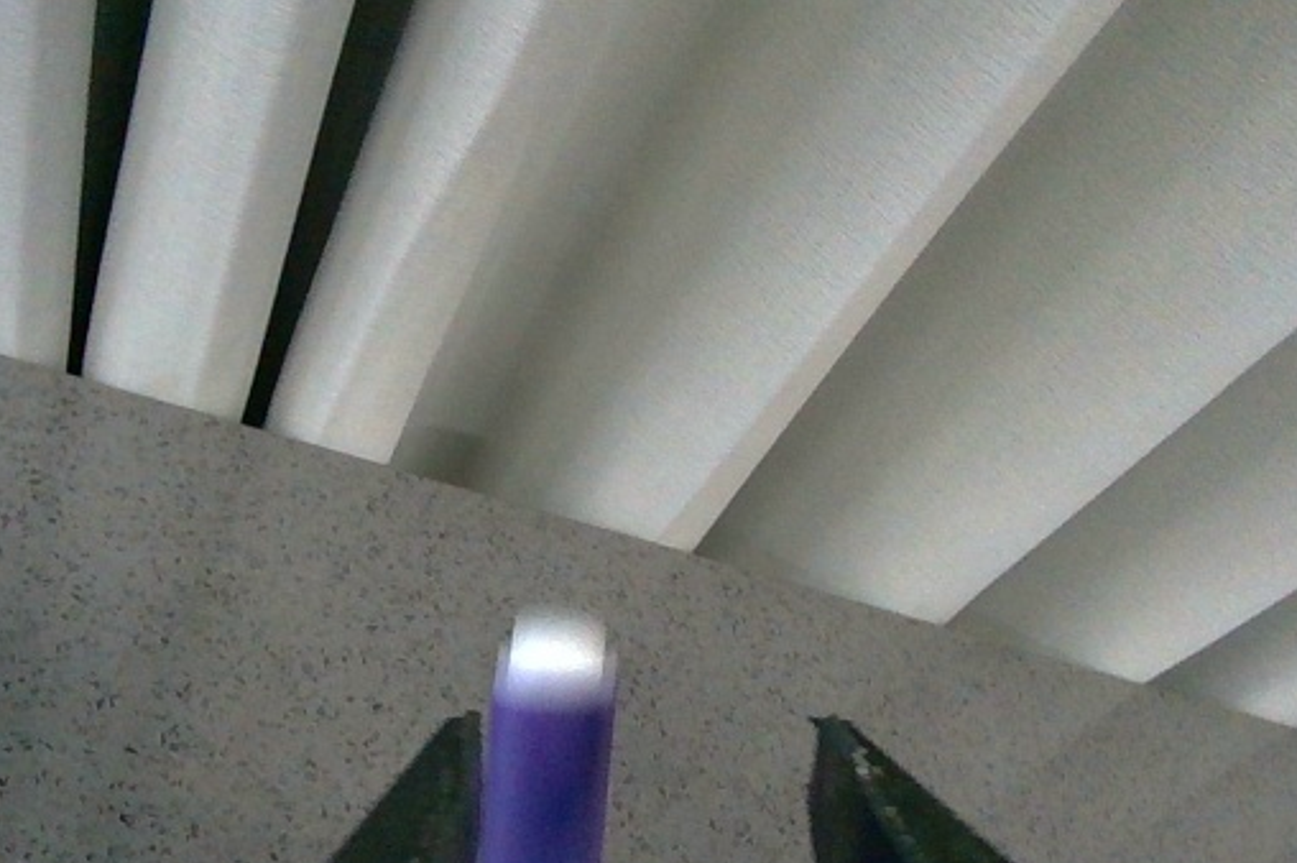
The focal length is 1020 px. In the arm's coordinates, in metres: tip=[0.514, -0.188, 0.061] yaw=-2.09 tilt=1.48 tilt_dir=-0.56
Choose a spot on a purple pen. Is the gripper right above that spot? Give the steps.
Purple pen: at (542, 808)
Spot straight below the gripper: below the image
Error right in the image ~ -0.009 m
Error up in the image ~ -0.008 m (as if seen from straight overhead; perspective puts the point's pixel above the landing spot)
Image right, in the arm's axes = (cos(yaw), sin(yaw)) = (cos(-2.09), sin(-2.09)) = (-0.496, -0.868)
Image up, in the arm's axes = (-sin(yaw), cos(yaw)) = (0.868, -0.496)
Move = error right * image right + error up * image up = -0.009 * (-0.496, -0.868) + (-0.008) * (0.868, -0.496) = (-0.002, 0.012) m
Goal = tip + move = (0.514, -0.188) + (-0.002, 0.012) = (0.512, -0.176) m
Distance to move = sqrt((-0.002)**2 + 0.012**2) = 0.012 m
Lined up (within 0.02 m)? 0.012 < 0.02, so yes
